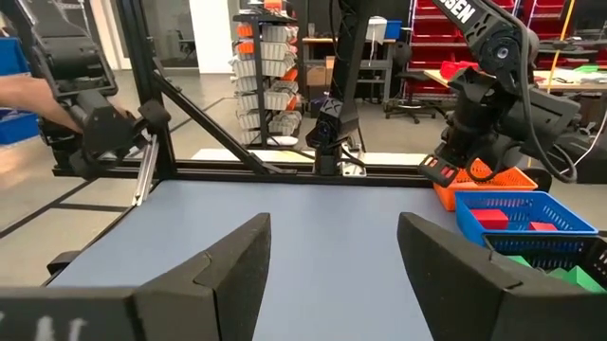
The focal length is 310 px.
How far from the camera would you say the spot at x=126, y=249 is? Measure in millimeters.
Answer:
The camera is 469 millimeters from the spot at x=126, y=249.
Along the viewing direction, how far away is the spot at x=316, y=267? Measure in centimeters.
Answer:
Roughly 43.1 centimeters from the viewpoint.
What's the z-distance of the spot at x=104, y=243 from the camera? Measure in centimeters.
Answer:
Depth: 48.0 centimeters.
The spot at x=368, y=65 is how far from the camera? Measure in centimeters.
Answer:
About 387.9 centimeters from the camera.
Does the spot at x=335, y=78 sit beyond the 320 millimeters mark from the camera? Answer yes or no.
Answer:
yes
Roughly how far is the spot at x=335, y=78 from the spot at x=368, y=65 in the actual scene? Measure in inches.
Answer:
Around 141.1 inches.
